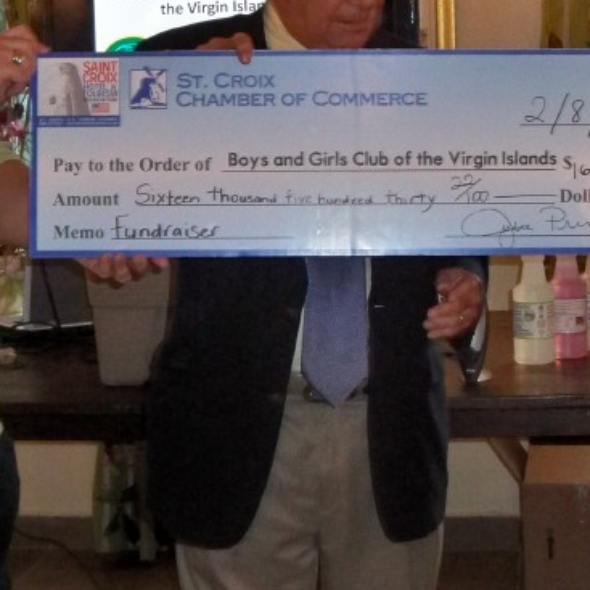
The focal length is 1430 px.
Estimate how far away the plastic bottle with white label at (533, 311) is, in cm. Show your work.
Opposite edges: (530, 256), (534, 366)
True span ≈ 24.7 cm
Span in the image = sqrt((534 - 530)^2 + (366 - 256)^2) = 110 px
Depth = focal length * true span / span in the image = 1430 * 24.7 / 110 = 321.1 cm
